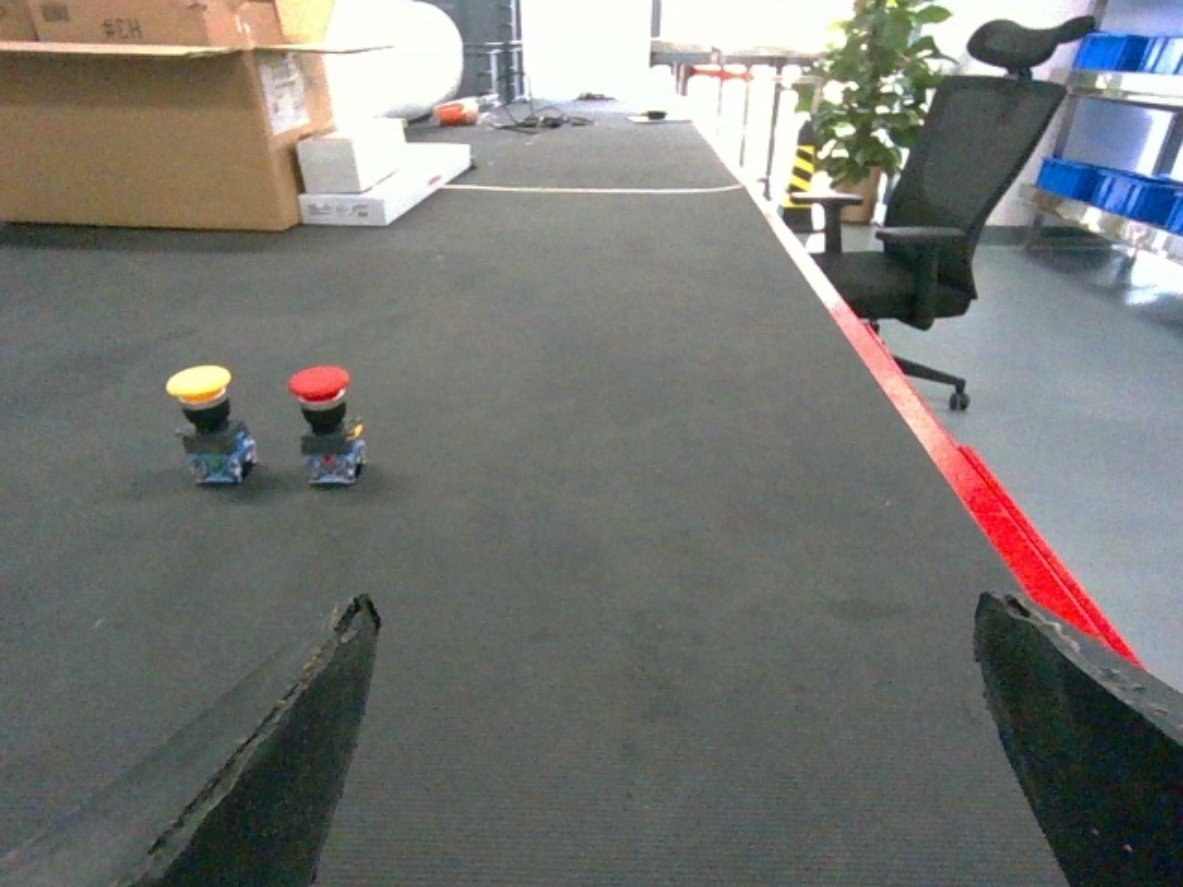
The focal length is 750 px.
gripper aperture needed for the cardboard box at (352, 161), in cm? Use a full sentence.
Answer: To fit around the cardboard box at (352, 161), the fingers should spread 9.1 centimetres.
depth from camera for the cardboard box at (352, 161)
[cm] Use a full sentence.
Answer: The depth of the cardboard box at (352, 161) is 110.9 centimetres.
